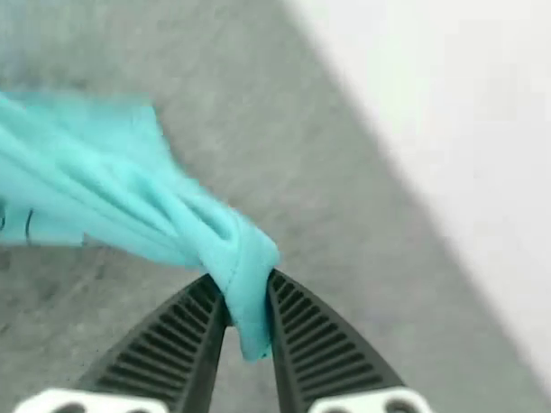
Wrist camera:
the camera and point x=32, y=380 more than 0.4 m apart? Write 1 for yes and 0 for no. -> 0
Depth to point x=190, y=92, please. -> 0.334 m
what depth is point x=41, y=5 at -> 0.296 m
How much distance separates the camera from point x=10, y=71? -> 0.284 m
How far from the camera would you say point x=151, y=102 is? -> 0.321 m
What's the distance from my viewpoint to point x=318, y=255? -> 0.370 m
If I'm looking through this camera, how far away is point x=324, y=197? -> 0.377 m
